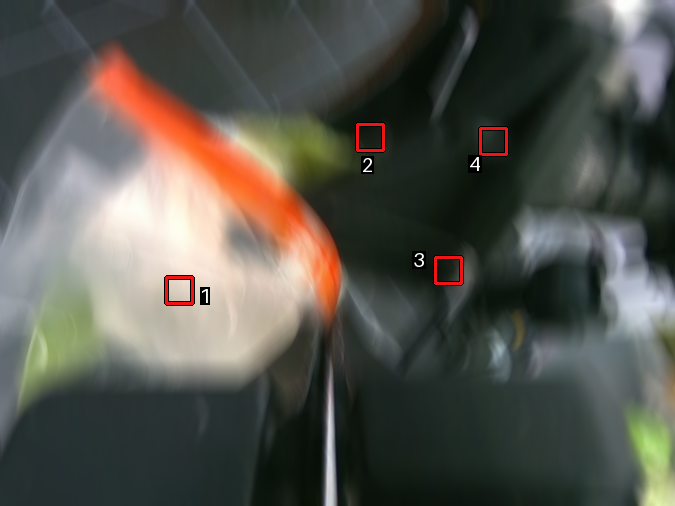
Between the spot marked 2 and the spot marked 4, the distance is 6.2 centimetres.
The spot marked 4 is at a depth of 12.4 centimetres.
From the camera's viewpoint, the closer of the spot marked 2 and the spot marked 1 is the spot marked 1.
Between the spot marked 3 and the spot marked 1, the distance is 9.3 centimetres.
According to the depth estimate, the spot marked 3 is 15.2 centimetres from the camera.
